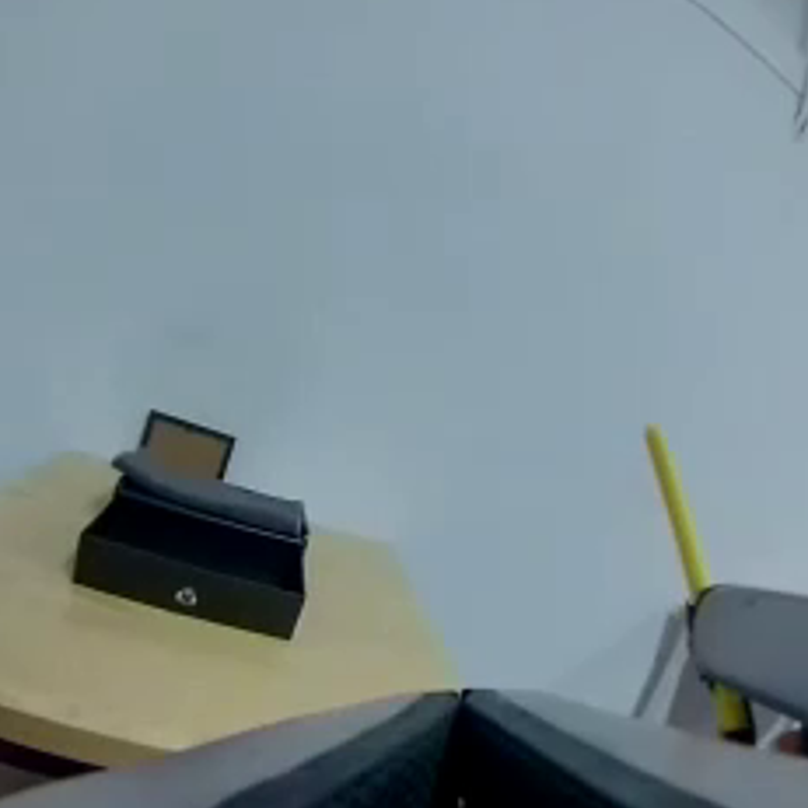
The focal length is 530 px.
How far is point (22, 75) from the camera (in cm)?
64.8
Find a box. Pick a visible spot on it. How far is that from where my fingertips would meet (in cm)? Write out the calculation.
Where the fingertips would meet: at (484, 666), depth ≈ 11.0 cm
Box: at (187, 543), depth ≈ 59.8 cm
Forward = object depth - fingertip depth = 59.8 - 11.0 = 48.8 cm
Right of the fingertips ≈ -32.7 cm
Down from the fingertips ≈ 9.3 cm
Total distance = √(forward² + right² + down²) = √(48.8² + (-32.7)² + 9.3²) = 59.5 cm
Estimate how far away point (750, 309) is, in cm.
118.9
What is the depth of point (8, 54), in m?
0.630
